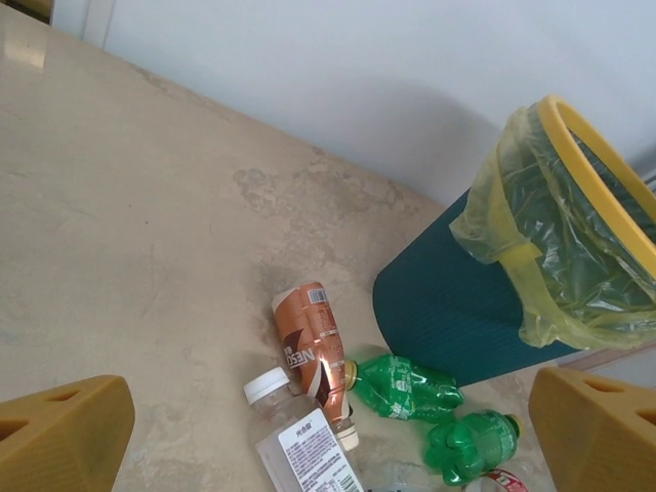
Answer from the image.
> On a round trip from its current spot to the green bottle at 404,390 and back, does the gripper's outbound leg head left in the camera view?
No.
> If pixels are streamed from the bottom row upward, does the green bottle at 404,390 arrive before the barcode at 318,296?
Yes.
